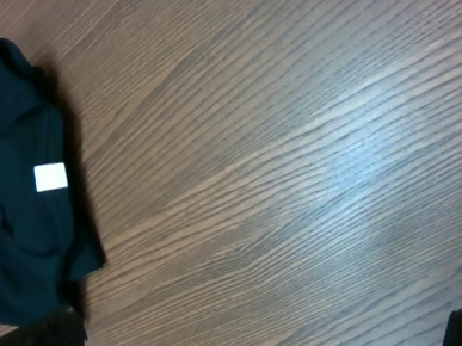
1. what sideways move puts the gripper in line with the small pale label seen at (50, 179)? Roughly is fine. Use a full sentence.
The lateral move that lines the hand up with the small pale label seen at (50, 179) is 24 centimetres to the left.
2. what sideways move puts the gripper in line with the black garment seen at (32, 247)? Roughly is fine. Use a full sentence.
The lateral move that lines the hand up with the black garment seen at (32, 247) is 26 centimetres to the left.
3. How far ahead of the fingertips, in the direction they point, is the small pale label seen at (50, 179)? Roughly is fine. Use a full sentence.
The axial distance from the jaws to the small pale label seen at (50, 179) is 32 centimetres.
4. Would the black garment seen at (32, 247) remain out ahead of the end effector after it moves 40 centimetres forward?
Nope
